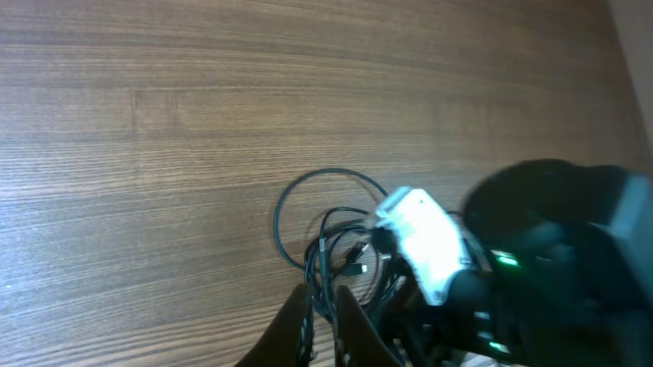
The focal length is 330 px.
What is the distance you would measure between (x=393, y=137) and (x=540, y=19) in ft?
1.469

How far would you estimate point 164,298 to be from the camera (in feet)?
0.974

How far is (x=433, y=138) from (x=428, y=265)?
0.272 m

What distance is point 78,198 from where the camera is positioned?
0.285 metres

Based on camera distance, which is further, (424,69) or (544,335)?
(424,69)

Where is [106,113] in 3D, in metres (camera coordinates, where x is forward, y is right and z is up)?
(0.306, -0.206, 0.066)

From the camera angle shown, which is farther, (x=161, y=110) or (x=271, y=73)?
(x=271, y=73)

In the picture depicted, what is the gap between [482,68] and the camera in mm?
529

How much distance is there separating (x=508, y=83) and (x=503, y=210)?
0.483m

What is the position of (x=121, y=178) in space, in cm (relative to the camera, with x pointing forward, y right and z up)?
(30.1, -18.8, 0.5)

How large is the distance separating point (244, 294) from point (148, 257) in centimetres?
9.4

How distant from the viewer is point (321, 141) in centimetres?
39.0

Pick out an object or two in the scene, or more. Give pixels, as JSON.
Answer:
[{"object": "cables", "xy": [327, 234]}]

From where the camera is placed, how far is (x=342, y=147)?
1.308 ft

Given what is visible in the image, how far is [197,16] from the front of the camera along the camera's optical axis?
35.8 cm

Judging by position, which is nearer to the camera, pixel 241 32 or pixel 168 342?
pixel 168 342

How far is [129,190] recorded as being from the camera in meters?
0.302

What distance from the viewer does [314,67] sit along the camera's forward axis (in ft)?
1.328
